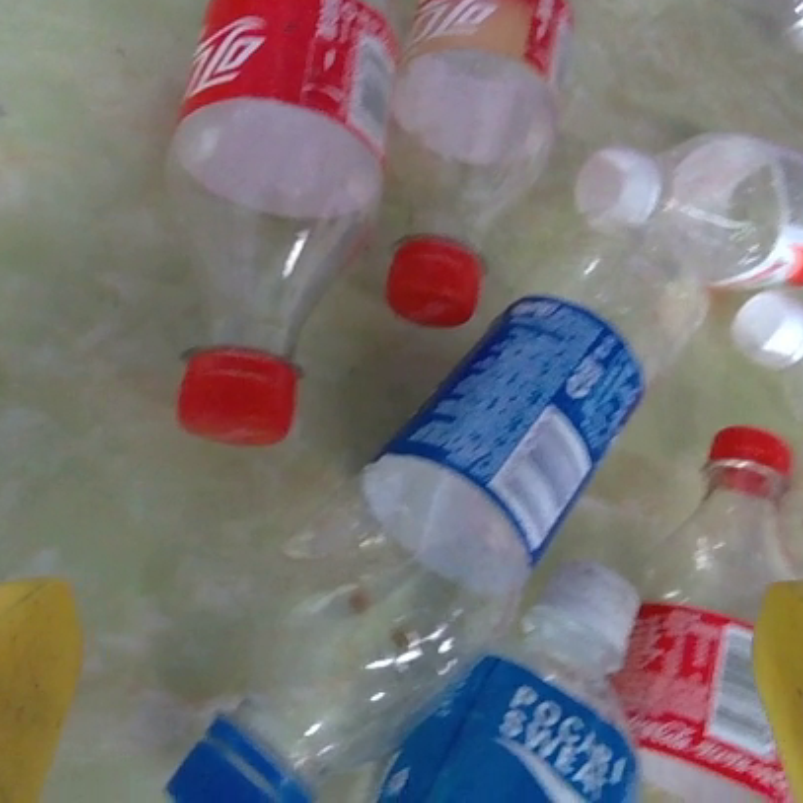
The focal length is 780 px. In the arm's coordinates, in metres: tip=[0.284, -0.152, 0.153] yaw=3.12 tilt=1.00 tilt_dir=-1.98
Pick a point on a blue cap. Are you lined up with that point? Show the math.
Blue cap: at (223, 768)
Spot straight below the gripper: (150, 604)
Error right in the image ≈ 0.010 m
Error up in the image ≈ -0.034 m
Image right, in the arm's axes = (cos(yaw), sin(yaw)) = (cos(3.12), sin(3.12)) = (-1.000, 0.022)
Image up, in the arm's axes = (-sin(yaw), cos(yaw)) = (-0.022, -1.000)
Move = error right × image right + error up × image up = 0.010 × (-1.000, 0.022) + (-0.034) × (-0.022, -1.000) = (-0.009, 0.034) m
New position = tip + move = (0.284, -0.152) + (-0.009, 0.034) = (0.275, -0.118) m
Length of the move = √((-0.009)² + 0.034²) = 0.035 m
Lined up (within 0.02 m)? 0.035 ≥ 0.02, so no
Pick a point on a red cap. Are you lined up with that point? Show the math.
Red cap: at (237, 393)
Spot straight below the gripper: (150, 604)
Error right in the image ≈ 0.005 m
Error up in the image ≈ 0.049 m
Image right, in the arm's axes = (cos(yaw), sin(yaw)) = (cos(3.12), sin(3.12)) = (-1.000, 0.022)
Image up, in the arm's axes = (-sin(yaw), cos(yaw)) = (-0.022, -1.000)
Move = error right × image right + error up × image up = 0.005 × (-1.000, 0.022) + 0.049 × (-0.022, -1.000) = (-0.006, -0.049) m
New position = tip + move = (0.284, -0.152) + (-0.006, -0.049) = (0.278, -0.201) m
Length of the move = √((-0.006)² + (-0.049)²) = 0.049 m
Lined up (within 0.02 m)? 0.049 ≥ 0.02, so no
